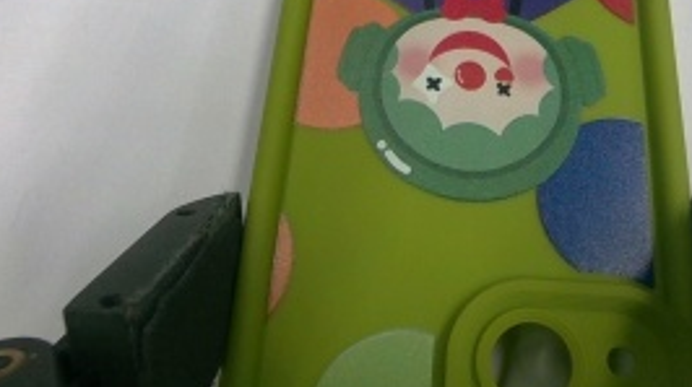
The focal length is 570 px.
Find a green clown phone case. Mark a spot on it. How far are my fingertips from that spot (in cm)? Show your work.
Where the fingertips would meet: pixel (461, 227), depth ≈ 11.4 cm
Green clown phone case: pixel (464, 359), depth ≈ 7.8 cm
Forward = object depth − fingertip depth = 7.8 − 11.4 = -3.6 cm
Right of the fingertips ≈ -0.3 cm
Down from the fingertips ≈ 1.6 cm
Distance = √(forward² + right² + down²) = √((-3.6)² + (-0.3)² + 1.6²) = 4.0 cm
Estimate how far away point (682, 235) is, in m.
0.09
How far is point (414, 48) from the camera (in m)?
0.10
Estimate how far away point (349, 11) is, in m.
0.10
